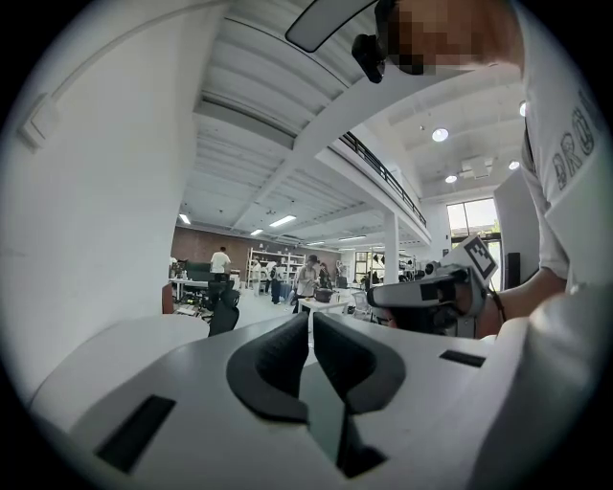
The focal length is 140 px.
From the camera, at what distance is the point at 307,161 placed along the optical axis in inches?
61.48

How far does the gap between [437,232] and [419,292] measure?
8233mm

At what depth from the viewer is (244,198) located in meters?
3.191

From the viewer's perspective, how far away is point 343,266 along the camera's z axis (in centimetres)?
524.6

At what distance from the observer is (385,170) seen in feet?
10.600

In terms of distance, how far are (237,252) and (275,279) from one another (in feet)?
6.115

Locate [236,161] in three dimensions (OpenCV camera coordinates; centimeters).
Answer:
(-107.3, -126.0, 190.7)

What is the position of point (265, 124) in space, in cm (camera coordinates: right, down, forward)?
(-43.3, -127.2, 125.9)

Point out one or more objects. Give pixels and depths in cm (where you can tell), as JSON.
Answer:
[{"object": "desk", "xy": [125, 340]}, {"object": "office chair", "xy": [225, 311], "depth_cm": 125.5}]

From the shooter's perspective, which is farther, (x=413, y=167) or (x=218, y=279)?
(x=413, y=167)

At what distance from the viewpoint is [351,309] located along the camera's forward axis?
163.46 inches

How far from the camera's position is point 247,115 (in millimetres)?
1134

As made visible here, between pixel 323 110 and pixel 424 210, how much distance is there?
794.2 centimetres

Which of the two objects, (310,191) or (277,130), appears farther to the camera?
(310,191)

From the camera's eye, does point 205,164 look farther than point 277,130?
Yes

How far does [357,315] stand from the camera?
8.725 feet

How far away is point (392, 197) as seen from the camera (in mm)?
2694

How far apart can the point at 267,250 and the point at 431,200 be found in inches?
319.83
